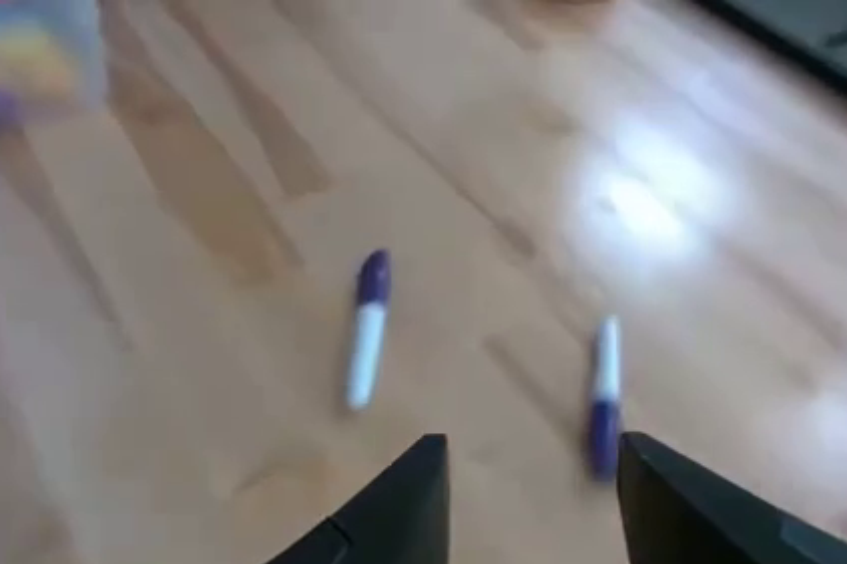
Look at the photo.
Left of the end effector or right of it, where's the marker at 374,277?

left

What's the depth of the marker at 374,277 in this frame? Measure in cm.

31.1 cm

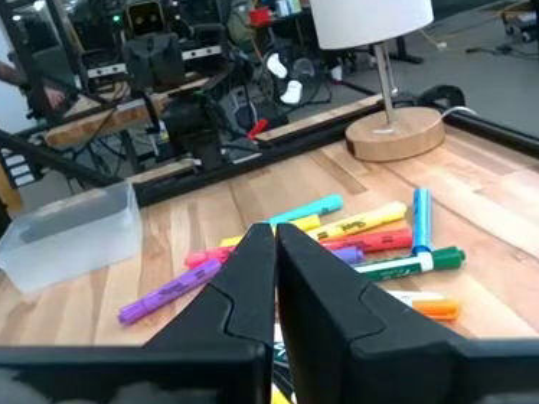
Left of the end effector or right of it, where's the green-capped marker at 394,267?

right

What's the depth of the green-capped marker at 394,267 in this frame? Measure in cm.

42.1 cm

